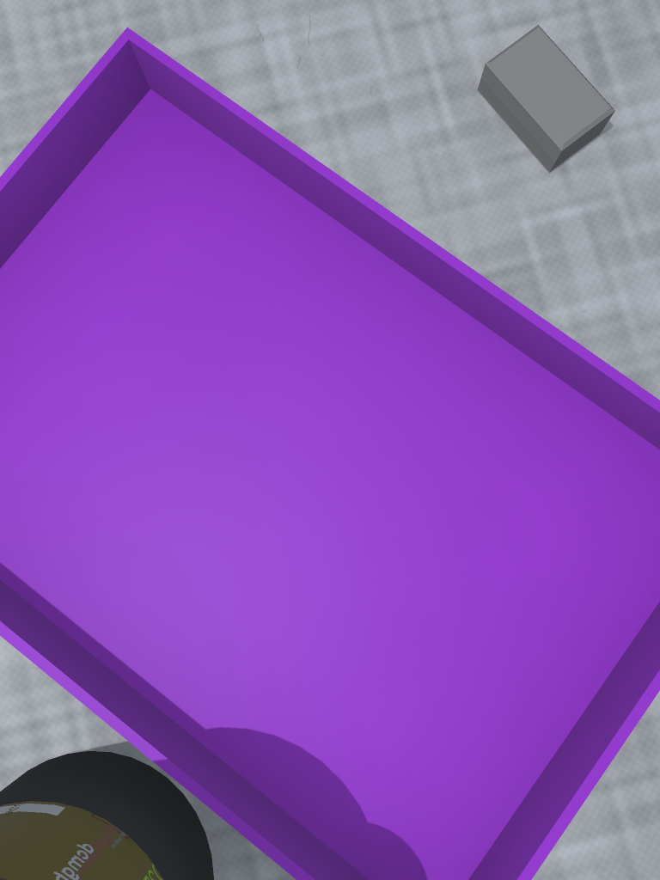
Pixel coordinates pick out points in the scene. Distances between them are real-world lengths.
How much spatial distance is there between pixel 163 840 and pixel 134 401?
0.127m

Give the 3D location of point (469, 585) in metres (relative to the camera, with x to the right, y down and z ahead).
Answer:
(0.043, 0.045, 0.215)

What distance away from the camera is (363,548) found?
0.217m

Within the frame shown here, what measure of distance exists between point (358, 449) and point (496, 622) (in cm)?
6.8

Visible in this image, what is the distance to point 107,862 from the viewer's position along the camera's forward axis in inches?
6.24

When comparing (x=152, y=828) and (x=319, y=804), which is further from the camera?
(x=319, y=804)

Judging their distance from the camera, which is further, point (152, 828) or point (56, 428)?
point (56, 428)

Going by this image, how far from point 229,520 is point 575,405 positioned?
0.116 metres

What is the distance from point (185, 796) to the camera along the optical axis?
8.34 inches

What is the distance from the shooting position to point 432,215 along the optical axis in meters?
0.234

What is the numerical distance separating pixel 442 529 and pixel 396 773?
74 mm

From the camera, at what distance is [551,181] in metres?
0.235

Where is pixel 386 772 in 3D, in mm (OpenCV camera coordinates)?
(17, 100, 209)

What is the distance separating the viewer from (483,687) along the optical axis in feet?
0.693

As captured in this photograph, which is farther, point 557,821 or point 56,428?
point 56,428

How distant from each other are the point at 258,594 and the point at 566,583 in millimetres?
96

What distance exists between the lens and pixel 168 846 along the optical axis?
0.184 meters

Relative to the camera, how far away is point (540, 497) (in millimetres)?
218

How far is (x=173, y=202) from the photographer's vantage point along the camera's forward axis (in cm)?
23.3

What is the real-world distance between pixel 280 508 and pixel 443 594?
58 mm

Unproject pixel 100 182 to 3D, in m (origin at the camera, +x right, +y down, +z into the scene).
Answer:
(-0.078, -0.087, 0.235)
